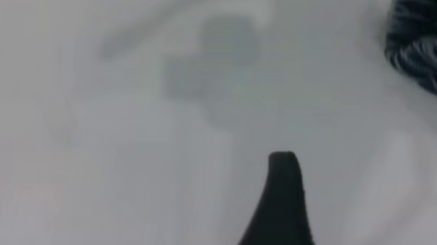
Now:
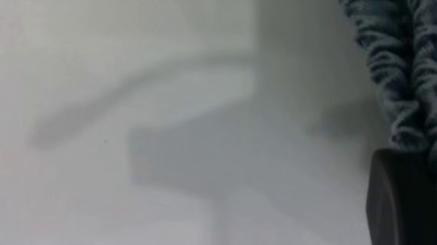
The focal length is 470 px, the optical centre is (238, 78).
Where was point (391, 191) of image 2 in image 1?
on the gripper
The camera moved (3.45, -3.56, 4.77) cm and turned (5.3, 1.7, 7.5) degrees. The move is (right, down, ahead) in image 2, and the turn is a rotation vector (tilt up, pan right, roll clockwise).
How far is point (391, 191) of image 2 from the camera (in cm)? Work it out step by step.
Match in image 1: it moves with the camera, so can't triangulate
Estimated depth ≈ 10.5 cm
